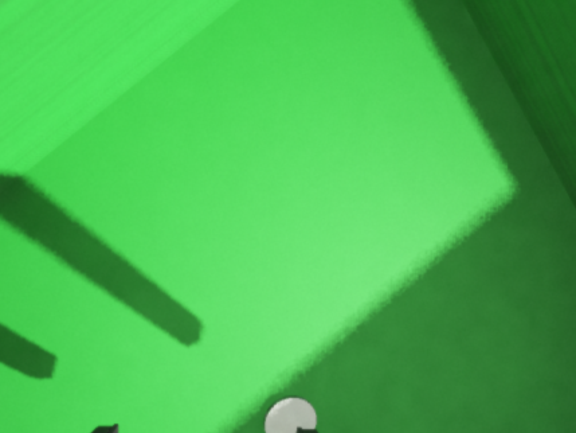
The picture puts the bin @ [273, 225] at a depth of 14.0 centimetres.
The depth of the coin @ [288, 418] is 14.9 centimetres.
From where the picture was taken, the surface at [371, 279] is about 15.2 centimetres away.
